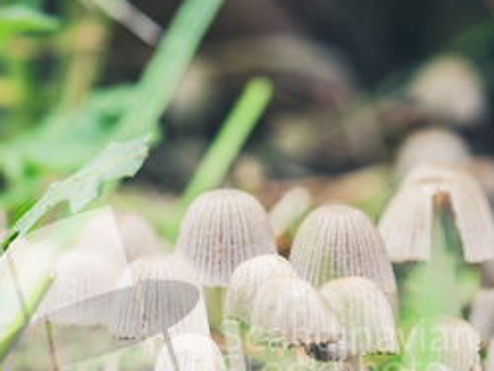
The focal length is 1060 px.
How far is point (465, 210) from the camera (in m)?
0.129
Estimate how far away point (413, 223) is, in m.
0.128
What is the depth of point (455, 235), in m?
0.132
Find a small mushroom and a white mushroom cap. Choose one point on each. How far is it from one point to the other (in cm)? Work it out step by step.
Small mushroom: pixel (340, 247), depth ≈ 11.1 cm
White mushroom cap: pixel (419, 214), depth ≈ 12.8 cm
Difference in the image plane ≈ 1.3 cm
Depth difference = 12.8 − 11.1 = 1.7 cm
Distance = √(difference in the image plane² + depth difference²) = √(1.3² + 1.7²) = 2.1 cm
